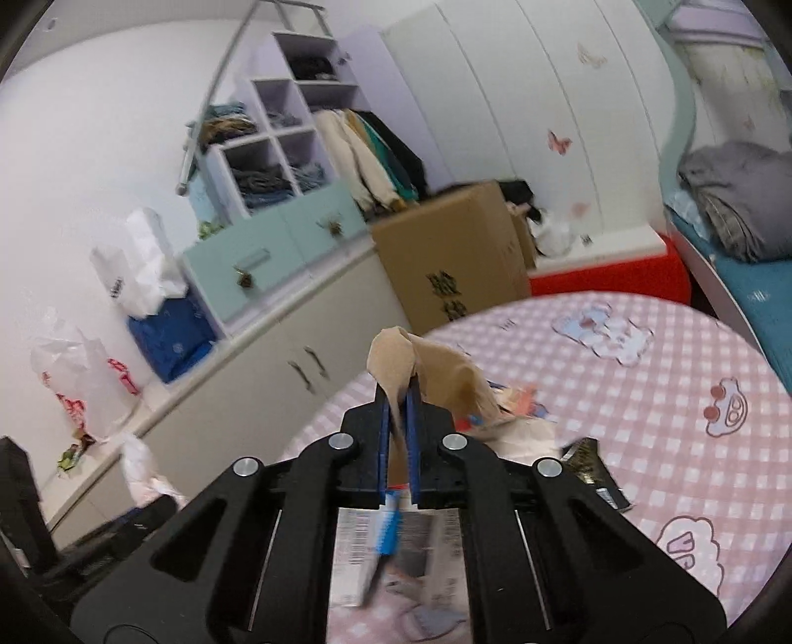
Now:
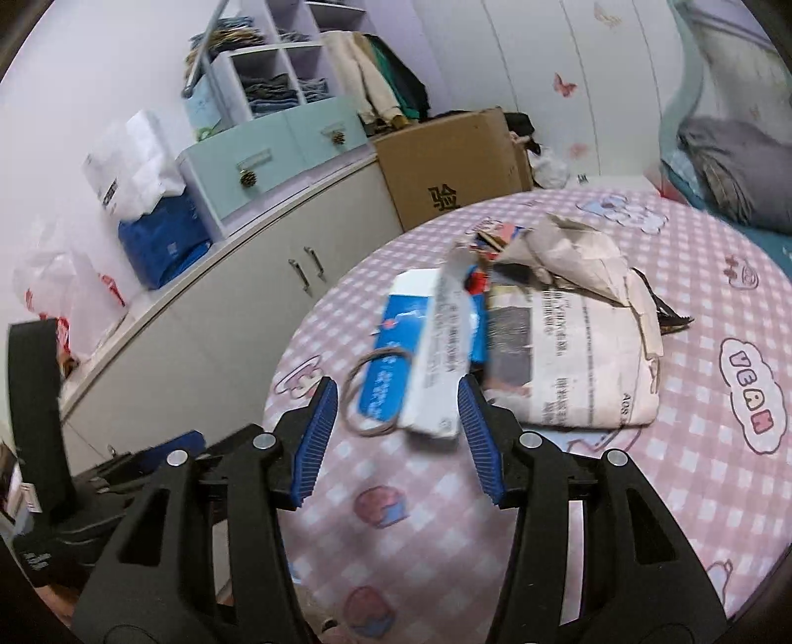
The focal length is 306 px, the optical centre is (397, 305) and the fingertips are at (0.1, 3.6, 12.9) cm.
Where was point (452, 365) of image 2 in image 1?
[356, 560]
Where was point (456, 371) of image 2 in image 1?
[359, 564]
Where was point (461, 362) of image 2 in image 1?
[365, 551]
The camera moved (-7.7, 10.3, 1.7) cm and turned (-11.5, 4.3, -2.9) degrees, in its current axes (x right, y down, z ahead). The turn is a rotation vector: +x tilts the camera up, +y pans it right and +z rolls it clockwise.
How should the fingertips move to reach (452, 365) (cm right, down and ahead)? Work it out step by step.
Same point in image 1: (356, 560)
Lens distortion: too large to triangulate
Estimated depth ≈ 16.6 cm
Right of the camera ≈ 3.1 cm
Down from the camera ≈ 3.4 cm
From the fingertips = (right, down, depth) - fingertips = (3.1, 3.4, 16.6) - (0.1, 3.6, 12.9) = (3.0, -0.2, 3.7) cm
Between the fingers? no
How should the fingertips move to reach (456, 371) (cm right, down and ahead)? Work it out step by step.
Same point in image 1: (359, 564)
Lens distortion: too large to triangulate
Estimated depth ≈ 16.7 cm
Right of the camera ≈ 3.4 cm
Down from the camera ≈ 3.7 cm
From the fingertips = (right, down, depth) - fingertips = (3.4, 3.7, 16.7) - (0.1, 3.6, 12.9) = (3.3, 0.1, 3.8) cm
Between the fingers? no
